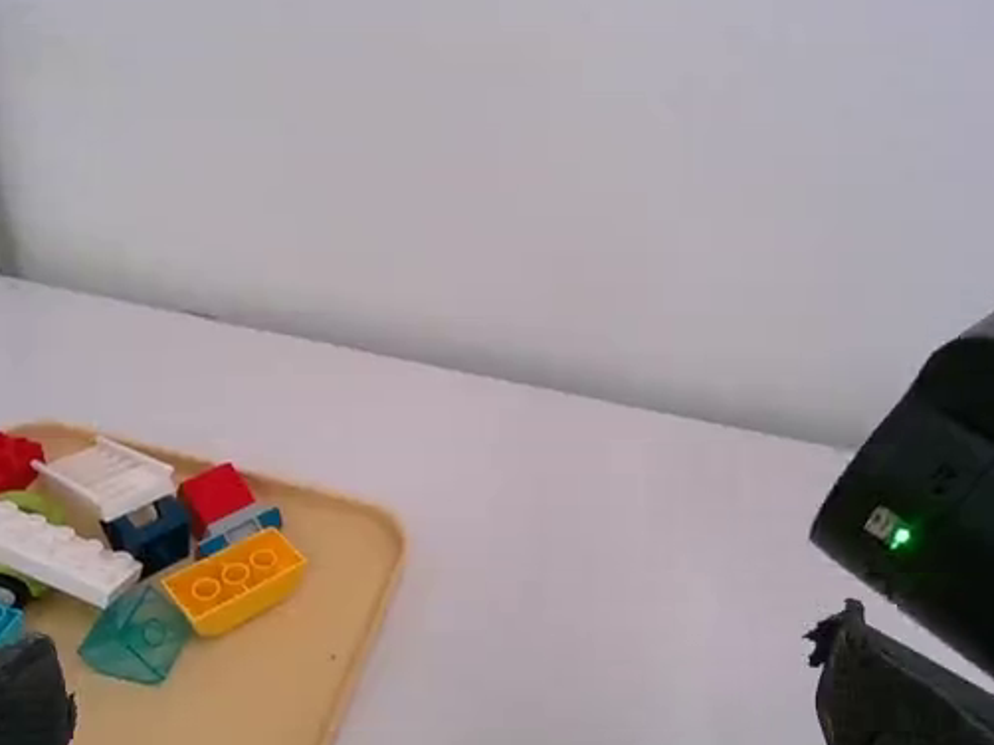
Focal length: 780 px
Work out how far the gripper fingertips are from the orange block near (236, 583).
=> 307 mm
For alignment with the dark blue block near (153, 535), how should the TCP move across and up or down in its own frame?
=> Left by 145 mm, down by 166 mm
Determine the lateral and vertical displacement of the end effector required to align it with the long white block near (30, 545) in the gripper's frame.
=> Left by 197 mm, down by 157 mm
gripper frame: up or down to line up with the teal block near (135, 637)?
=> Down
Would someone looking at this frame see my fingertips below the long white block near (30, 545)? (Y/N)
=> Y
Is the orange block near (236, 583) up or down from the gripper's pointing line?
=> Down
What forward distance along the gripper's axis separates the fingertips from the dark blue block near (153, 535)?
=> 248 mm
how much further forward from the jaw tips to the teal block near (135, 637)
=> 202 mm
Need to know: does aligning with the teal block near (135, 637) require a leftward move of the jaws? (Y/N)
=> Y
